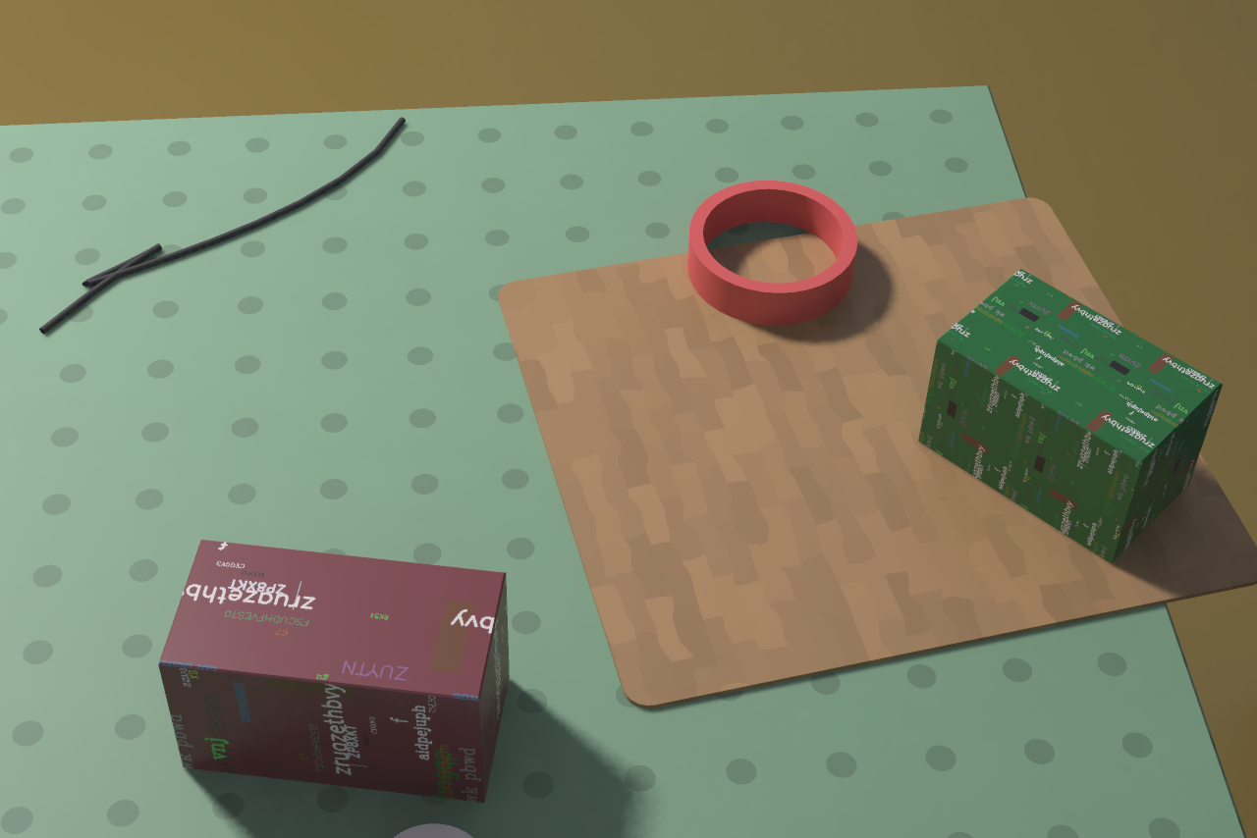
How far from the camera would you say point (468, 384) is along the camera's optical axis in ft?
3.509

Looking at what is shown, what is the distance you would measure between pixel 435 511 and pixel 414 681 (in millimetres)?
176

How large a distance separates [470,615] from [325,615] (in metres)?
0.061

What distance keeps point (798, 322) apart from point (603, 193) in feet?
0.490

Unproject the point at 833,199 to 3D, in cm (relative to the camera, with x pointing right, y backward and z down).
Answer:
(11.7, -117.6, -12.5)

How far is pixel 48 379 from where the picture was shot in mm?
1065

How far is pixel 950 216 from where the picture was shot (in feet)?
3.819

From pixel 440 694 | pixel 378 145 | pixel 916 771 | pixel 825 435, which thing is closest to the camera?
pixel 440 694

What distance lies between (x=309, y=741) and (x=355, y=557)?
80 millimetres

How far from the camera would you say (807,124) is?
4.009 feet

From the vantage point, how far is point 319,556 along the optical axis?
0.889 meters

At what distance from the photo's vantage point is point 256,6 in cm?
243.5

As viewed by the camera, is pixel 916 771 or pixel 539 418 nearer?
pixel 916 771

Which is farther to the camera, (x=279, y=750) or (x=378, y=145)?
(x=378, y=145)

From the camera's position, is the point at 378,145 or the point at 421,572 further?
the point at 378,145

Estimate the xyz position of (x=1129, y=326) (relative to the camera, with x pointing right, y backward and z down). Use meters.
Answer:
(0.510, -2.098, -0.094)

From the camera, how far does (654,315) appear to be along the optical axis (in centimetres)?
110.4

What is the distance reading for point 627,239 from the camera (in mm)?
1148

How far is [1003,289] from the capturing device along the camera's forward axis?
3.331ft

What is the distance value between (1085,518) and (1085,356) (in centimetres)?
7.7

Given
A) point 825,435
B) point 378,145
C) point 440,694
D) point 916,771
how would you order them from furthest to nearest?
point 378,145 → point 825,435 → point 916,771 → point 440,694

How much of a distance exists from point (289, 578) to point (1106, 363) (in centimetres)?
39.7

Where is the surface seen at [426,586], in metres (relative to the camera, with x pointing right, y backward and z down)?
(-0.086, -0.880, 0.071)
